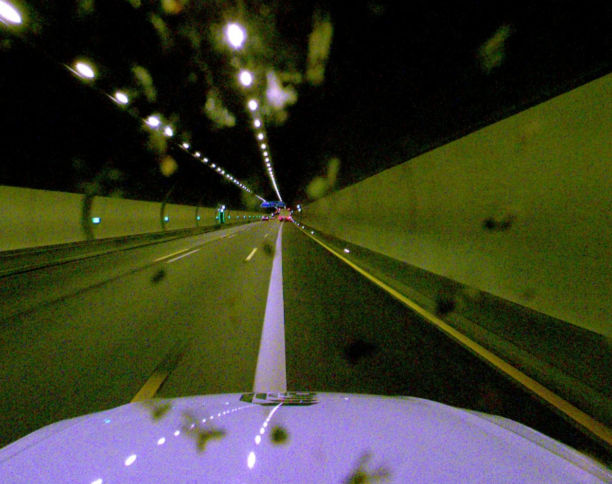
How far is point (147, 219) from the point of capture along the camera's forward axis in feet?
146

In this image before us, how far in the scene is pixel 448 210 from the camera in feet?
37.2

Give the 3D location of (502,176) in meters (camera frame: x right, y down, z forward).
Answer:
(3.45, -1.16, 8.59)

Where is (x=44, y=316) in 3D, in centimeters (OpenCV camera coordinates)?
(-414, 115, 721)

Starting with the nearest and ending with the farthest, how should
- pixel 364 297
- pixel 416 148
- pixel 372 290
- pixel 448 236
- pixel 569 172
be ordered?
1. pixel 569 172
2. pixel 364 297
3. pixel 372 290
4. pixel 448 236
5. pixel 416 148

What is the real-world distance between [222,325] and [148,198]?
39562 mm

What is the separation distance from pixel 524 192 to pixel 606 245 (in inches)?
82.9

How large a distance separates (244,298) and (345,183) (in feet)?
61.1

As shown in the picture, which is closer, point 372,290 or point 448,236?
point 372,290

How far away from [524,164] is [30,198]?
23.2 m

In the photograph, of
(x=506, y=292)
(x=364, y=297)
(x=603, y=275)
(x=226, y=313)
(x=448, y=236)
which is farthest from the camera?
(x=448, y=236)

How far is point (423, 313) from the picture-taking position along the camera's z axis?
7.42 meters

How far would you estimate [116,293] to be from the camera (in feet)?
31.2

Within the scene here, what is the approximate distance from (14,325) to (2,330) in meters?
0.33

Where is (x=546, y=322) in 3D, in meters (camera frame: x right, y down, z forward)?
(3.03, 0.99, 6.34)

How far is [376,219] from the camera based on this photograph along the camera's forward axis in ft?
63.2

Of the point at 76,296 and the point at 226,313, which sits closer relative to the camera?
the point at 226,313

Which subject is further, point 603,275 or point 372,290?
point 372,290

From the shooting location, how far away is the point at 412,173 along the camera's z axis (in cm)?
1395

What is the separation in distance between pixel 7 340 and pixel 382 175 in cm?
1385

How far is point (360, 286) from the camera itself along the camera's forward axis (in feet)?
34.0

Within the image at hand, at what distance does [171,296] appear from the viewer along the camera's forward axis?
29.5ft

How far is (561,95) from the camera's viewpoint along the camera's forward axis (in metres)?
6.44
